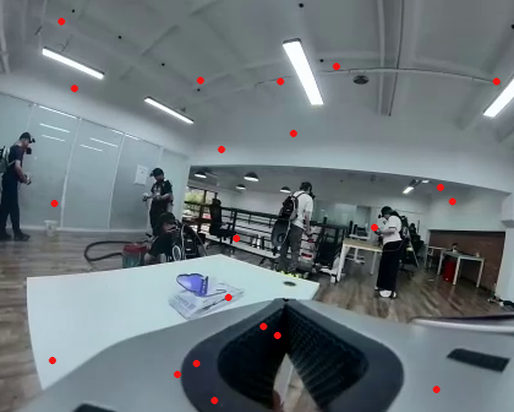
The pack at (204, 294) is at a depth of 0.49 m.
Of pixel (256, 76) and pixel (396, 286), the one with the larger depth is pixel (256, 76).
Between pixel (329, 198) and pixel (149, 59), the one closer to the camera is pixel (149, 59).
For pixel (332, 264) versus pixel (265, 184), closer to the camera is pixel (332, 264).
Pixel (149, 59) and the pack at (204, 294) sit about 4.44 m from each other.
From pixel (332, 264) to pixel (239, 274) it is 3.02 m.
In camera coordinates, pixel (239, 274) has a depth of 0.80 m.
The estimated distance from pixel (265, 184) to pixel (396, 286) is 3.97 m.
